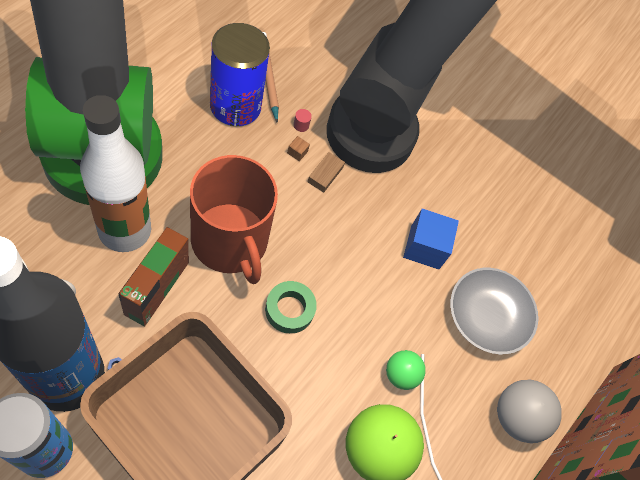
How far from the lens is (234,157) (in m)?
0.747

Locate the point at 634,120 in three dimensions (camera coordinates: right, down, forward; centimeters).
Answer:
(45.0, -17.1, 100.7)

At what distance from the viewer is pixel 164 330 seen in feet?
2.310

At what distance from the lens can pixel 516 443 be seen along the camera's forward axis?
0.775 metres

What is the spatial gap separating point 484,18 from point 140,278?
65.3 centimetres

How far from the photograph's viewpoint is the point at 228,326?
78.0cm

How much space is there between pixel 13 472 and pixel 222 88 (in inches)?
18.37

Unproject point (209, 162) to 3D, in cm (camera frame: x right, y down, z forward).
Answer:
(-11.6, -8.1, 74.0)

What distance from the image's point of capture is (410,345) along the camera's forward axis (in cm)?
80.5

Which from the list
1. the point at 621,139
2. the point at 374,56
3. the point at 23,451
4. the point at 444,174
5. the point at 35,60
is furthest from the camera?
the point at 621,139

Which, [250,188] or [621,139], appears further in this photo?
[621,139]

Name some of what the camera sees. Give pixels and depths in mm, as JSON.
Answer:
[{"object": "mug", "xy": [233, 206], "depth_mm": 841}, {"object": "block", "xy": [326, 172], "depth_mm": 870}]

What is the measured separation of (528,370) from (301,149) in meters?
0.377

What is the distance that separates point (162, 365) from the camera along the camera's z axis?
2.451 feet

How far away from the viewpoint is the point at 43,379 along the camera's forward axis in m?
0.600

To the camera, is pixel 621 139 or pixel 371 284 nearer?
pixel 371 284

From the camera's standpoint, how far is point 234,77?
2.636 ft

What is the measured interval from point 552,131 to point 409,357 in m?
0.419
